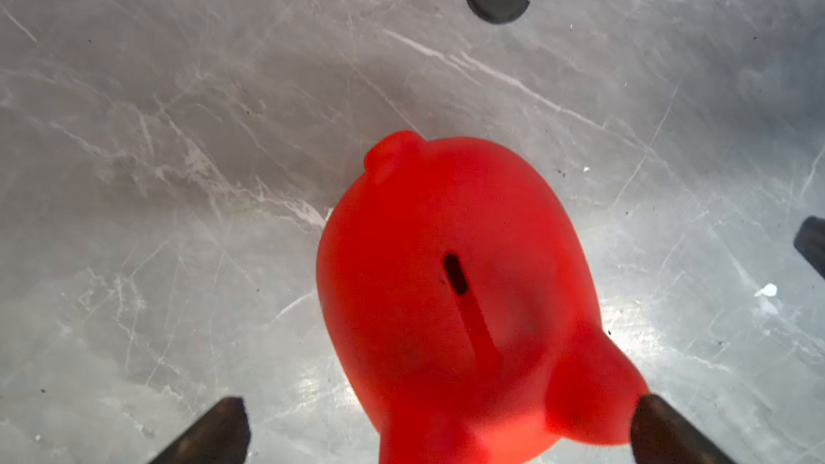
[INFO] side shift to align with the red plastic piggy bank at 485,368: right 0.5 inches
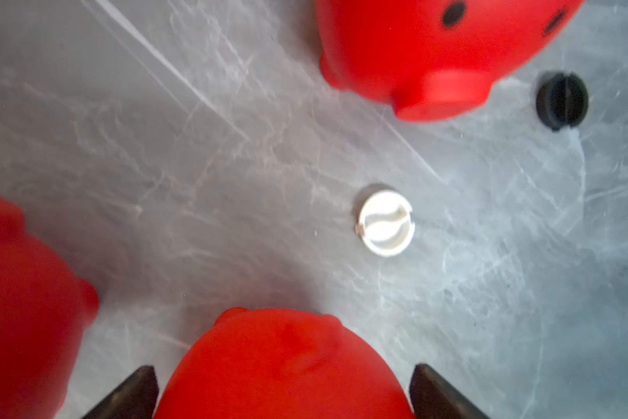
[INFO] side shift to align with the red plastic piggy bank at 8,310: left 3.3 inches
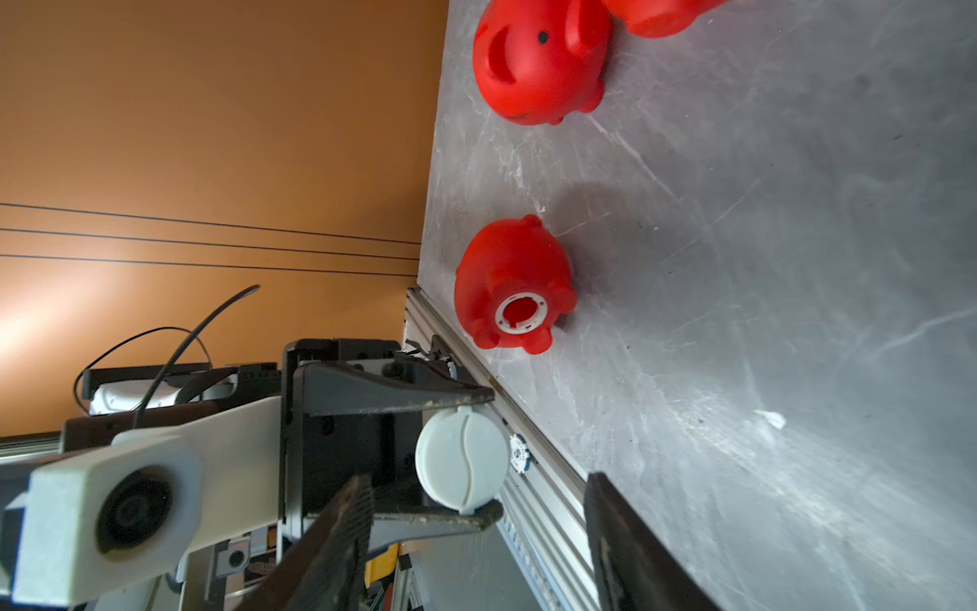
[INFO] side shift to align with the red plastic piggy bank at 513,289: right 1.0 inches
